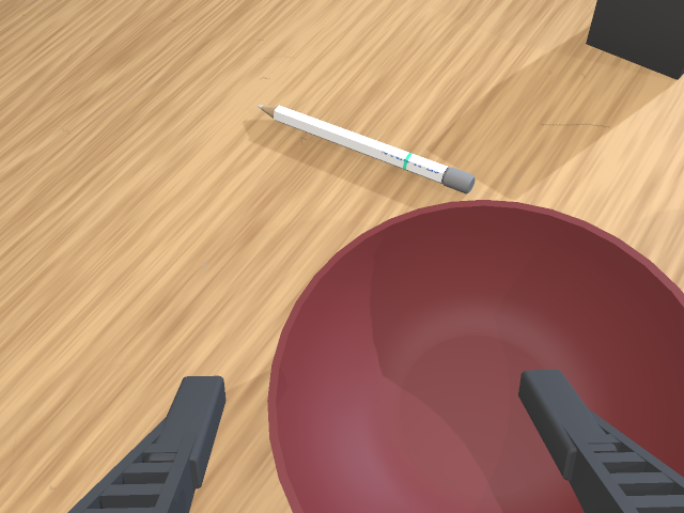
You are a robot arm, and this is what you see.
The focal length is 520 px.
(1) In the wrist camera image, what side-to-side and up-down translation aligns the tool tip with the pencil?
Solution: 1.4 cm to the right, then 2.8 cm up
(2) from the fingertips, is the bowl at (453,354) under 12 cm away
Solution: Yes
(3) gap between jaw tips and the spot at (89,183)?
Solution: About 24.9 cm
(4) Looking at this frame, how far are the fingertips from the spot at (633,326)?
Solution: About 11.5 cm
